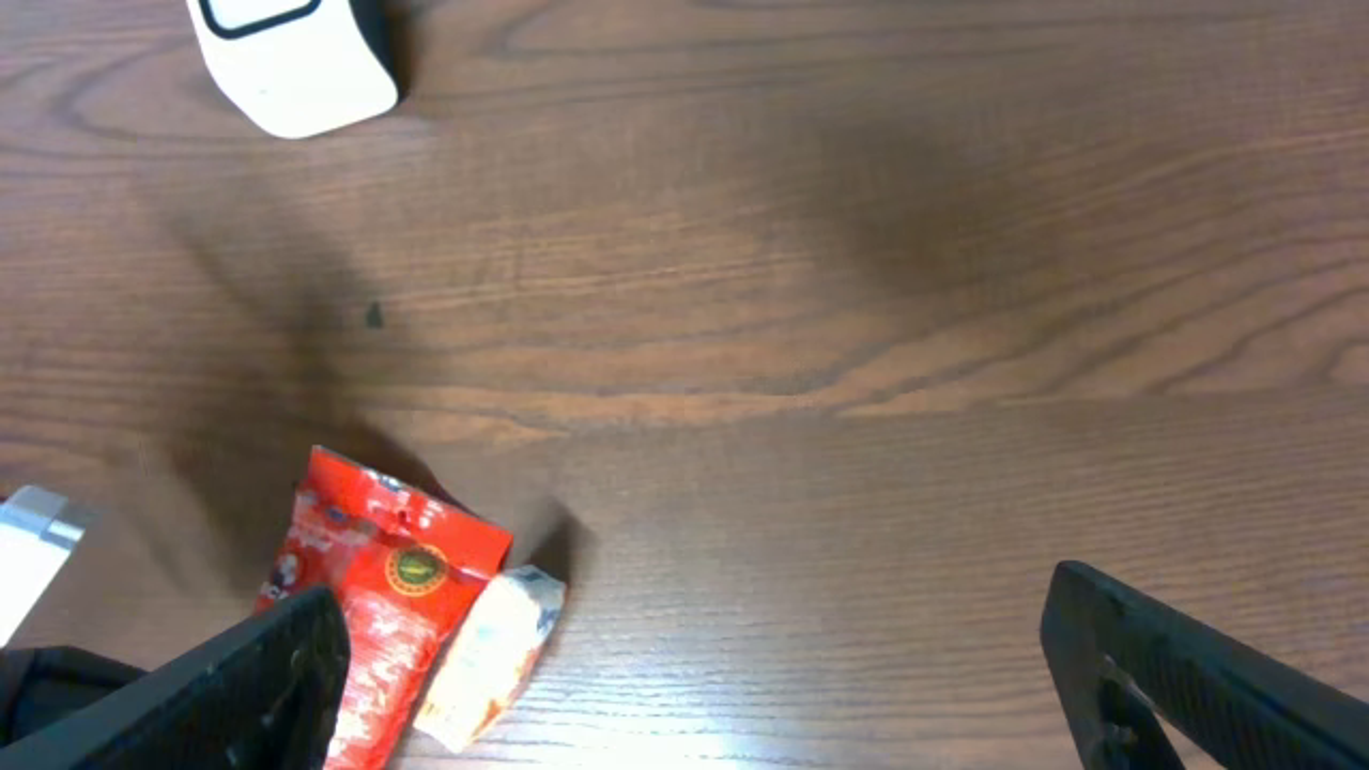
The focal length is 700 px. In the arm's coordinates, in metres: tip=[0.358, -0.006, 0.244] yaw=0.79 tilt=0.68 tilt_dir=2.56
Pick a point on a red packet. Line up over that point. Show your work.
Red packet: at (407, 555)
Where the gripper would land: (761, 576)
Offset right in the picture ≈ -0.172 m
Offset up in the picture ≈ 0.009 m
Picture right, in the arm's axes = (cos(yaw), sin(yaw)) = (cos(0.79), sin(0.79)) = (0.704, 0.710)
Picture up, in the arm's axes = (-sin(yaw), cos(yaw)) = (-0.710, 0.704)
Move = offset right × picture right + offset up × picture up = -0.172 × (0.704, 0.710) + 0.009 × (-0.710, 0.704) = (-0.127, -0.116) m
Goal = tip + move = (0.358, -0.006) + (-0.127, -0.116) = (0.231, -0.122) m
Length of the move = √((-0.127)² + (-0.116)²) = 0.172 m
Lined up before moving (within 0.02 m)? 0.172 ≥ 0.02, so no
